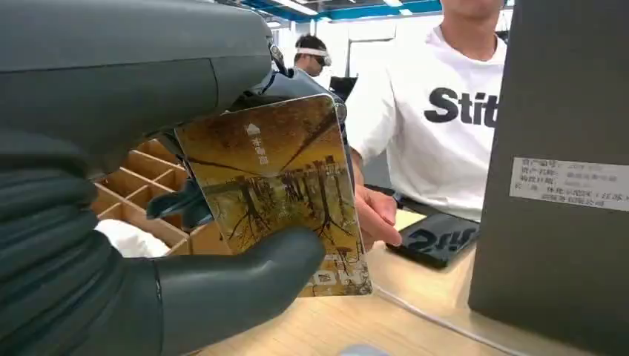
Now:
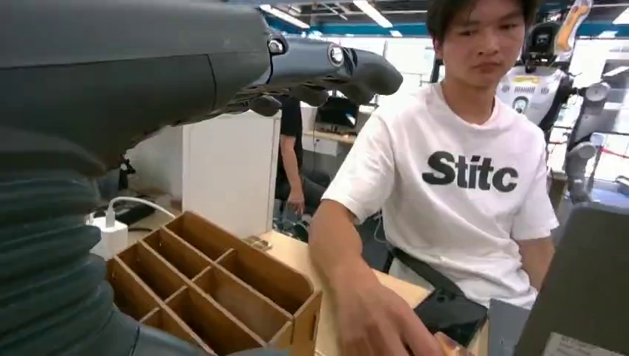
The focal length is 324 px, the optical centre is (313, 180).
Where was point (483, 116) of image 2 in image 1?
[486, 52]
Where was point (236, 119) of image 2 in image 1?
hidden
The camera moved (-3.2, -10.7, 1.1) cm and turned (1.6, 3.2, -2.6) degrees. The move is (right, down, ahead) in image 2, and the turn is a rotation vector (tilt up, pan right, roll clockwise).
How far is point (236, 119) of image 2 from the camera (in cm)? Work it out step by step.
Same point in image 1: hidden, so can't triangulate
Estimated depth ≈ 56.2 cm
